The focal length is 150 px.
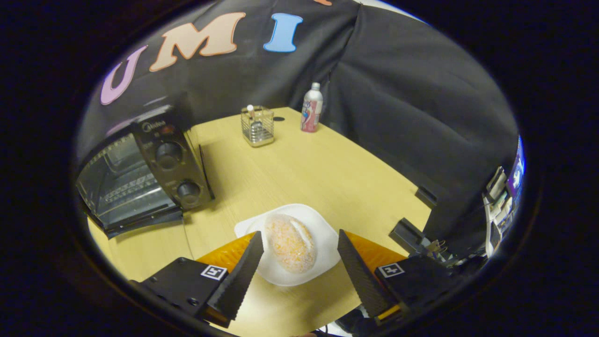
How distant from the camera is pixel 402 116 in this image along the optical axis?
1.941 ft

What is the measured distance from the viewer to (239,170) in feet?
1.067

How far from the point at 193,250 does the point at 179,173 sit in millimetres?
138

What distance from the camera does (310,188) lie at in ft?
1.034

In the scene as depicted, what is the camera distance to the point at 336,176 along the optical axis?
35.6 centimetres

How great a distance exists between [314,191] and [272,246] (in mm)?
165

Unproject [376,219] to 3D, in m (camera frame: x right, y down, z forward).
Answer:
(0.146, 0.103, 0.270)

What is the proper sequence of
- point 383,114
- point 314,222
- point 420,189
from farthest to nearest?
point 383,114, point 420,189, point 314,222

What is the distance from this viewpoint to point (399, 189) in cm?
35.3

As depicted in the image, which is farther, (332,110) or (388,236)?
(332,110)

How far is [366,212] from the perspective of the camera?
282mm

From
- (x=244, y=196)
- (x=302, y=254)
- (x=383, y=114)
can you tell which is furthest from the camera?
(x=383, y=114)

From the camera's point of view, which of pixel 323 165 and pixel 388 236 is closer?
pixel 388 236

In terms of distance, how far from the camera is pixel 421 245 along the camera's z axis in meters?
0.184

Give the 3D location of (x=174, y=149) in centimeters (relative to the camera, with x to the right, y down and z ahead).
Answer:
(-14.8, -3.3, 12.8)

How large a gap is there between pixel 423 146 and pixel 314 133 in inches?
21.86

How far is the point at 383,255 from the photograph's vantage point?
0.278ft

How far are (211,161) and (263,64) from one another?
53.6 cm

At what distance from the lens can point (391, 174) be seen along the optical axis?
0.399 m

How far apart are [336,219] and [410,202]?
0.222 m

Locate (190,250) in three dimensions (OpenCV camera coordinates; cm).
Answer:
(-17.6, 13.7, 16.1)

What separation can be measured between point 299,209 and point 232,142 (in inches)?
12.46

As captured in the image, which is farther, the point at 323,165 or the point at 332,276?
the point at 323,165
